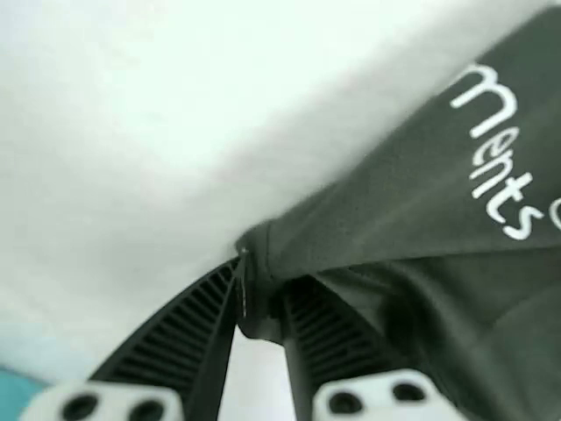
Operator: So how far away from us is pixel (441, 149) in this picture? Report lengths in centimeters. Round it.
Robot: 13 centimeters
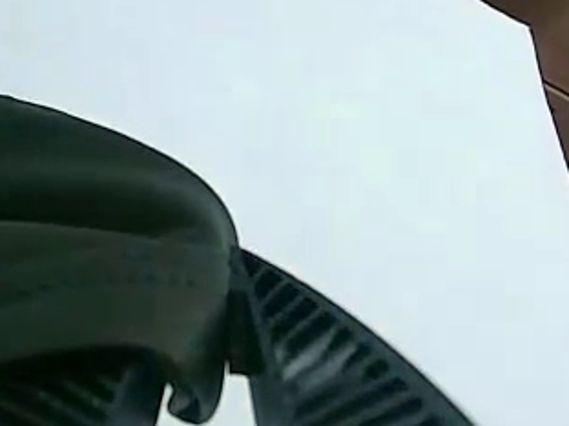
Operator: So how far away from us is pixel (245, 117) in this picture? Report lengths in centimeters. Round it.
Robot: 34 centimeters
